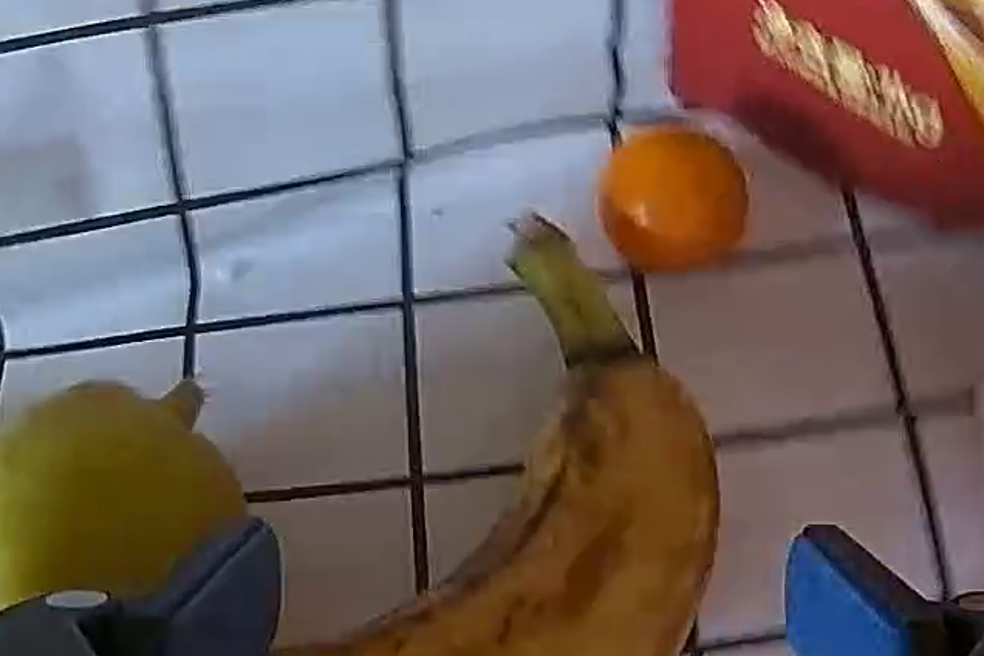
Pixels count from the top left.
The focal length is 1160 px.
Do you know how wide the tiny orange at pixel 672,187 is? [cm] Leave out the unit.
2.8
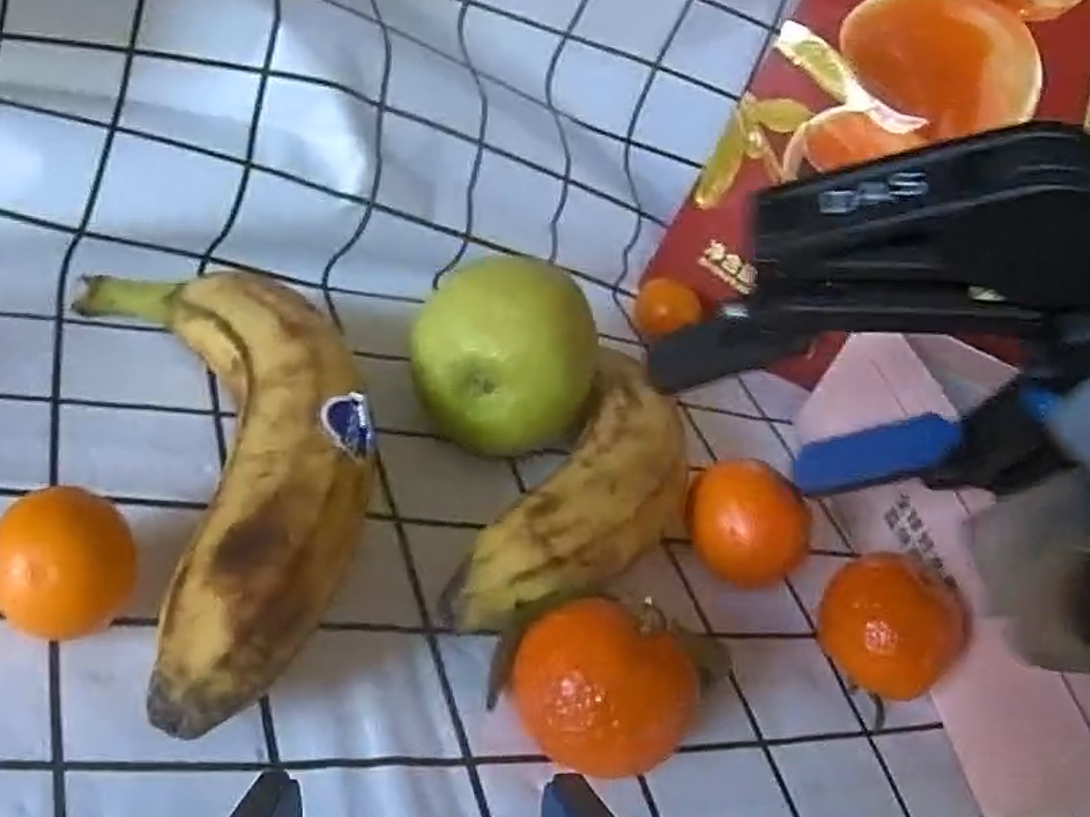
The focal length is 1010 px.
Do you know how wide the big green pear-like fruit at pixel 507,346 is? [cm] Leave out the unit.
5.5
